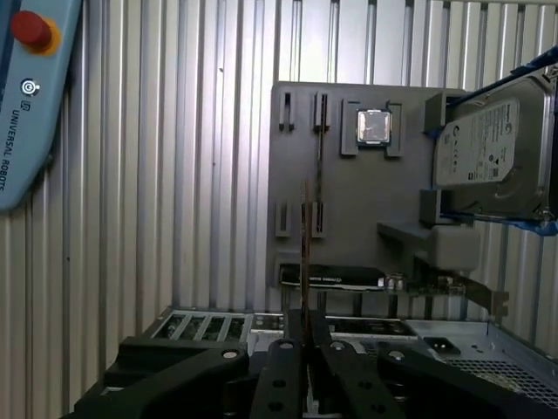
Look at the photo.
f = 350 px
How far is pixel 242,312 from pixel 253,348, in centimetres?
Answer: 8.3 cm.
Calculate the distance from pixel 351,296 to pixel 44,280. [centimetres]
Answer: 33.3 cm.
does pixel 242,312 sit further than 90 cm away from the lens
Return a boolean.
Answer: False
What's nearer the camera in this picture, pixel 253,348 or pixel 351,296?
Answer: Pixel 253,348.
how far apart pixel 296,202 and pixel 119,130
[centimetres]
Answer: 20.0 cm.
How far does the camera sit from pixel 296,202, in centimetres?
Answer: 35.7 cm.
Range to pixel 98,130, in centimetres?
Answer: 35.9 cm.
